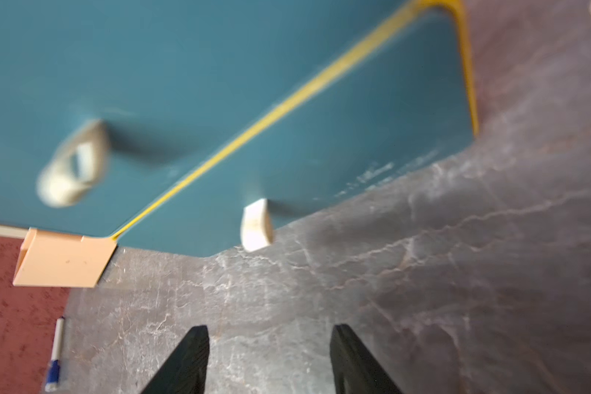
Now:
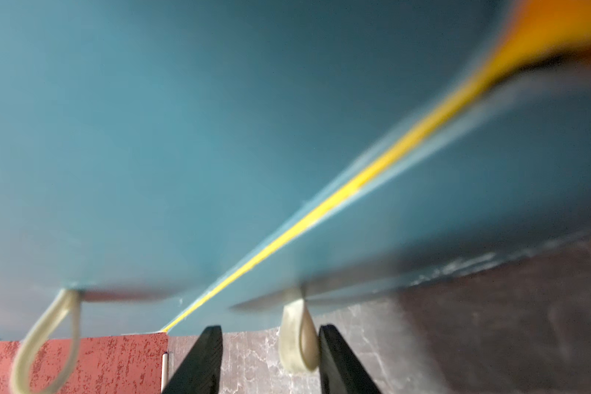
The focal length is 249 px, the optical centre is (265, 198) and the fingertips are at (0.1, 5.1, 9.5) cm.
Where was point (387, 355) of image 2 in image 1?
[312, 248]
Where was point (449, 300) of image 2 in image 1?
[358, 202]
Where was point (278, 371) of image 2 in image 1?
[215, 288]
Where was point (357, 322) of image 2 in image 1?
[293, 232]
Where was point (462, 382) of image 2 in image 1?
[359, 249]
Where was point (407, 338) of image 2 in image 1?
[328, 232]
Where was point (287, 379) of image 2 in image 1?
[223, 292]
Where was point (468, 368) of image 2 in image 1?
[363, 240]
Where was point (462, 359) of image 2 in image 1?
[360, 235]
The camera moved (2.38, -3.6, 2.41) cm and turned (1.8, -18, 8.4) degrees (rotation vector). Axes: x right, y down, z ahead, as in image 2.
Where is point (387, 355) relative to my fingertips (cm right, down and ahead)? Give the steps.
Match in image 1: (312, 248)
Lens distortion: small
Without the rotation = (312, 248) rotated by (-1.8, 18, -8.4) degrees = (411, 248)
Parallax in y = 248 - 355 = -107 px
Pixels from centre = 248 - 198 = 50 px
Depth = (focal length × move down - pixels from centre × move ahead) / parallax = (249 × (-3.6) - 50 × 2.41) / (-107) = (-896.4 - 120.5) / (-107) = -1016.9 / (-107) = 9.5 cm
Right of the camera ≈ 4.7 cm
Down from the camera ≈ 5.6 cm
From the fingertips = (right, down, depth) - fingertips = (4.7, 5.6, 9.5) - (0.1, 5.1, 9.5) = (4.6, 0.5, 0.0) cm
Between the fingers? maybe
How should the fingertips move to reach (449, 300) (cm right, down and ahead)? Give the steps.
Match in image 1: (358, 202)
Lens distortion: small
Without the rotation = (358, 202) rotated by (-1.8, 18, -8.4) degrees = (463, 189)
Parallax in y = 189 - 300 = -111 px
Pixels from centre = 189 - 198 = -9 px
Depth = (focal length × move down - pixels from centre × move ahead) / parallax = (249 × (-3.6) - (-9) × 2.41) / (-111) = (-896.4 - (-21.69)) / (-111) = -874.71 / (-111) = 7.9 cm
Right of the camera ≈ 5.8 cm
Down from the camera ≈ 3.0 cm
From the fingertips = (right, down, depth) - fingertips = (5.8, 3.0, 7.9) - (0.1, 5.1, 9.5) = (5.7, -2.1, -1.6) cm
Between the fingers? no
